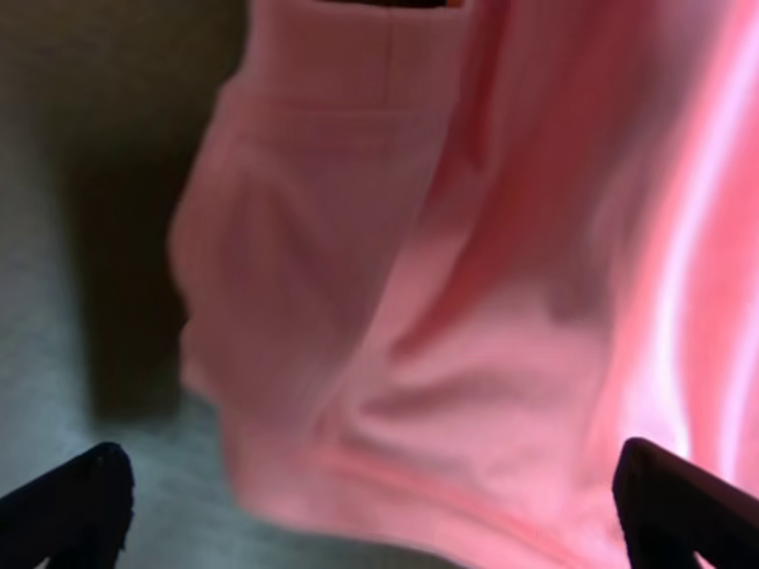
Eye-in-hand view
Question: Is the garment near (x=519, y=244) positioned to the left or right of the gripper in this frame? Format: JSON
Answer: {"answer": "right"}

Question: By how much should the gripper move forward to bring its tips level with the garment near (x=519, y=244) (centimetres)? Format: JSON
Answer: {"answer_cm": 5.9}

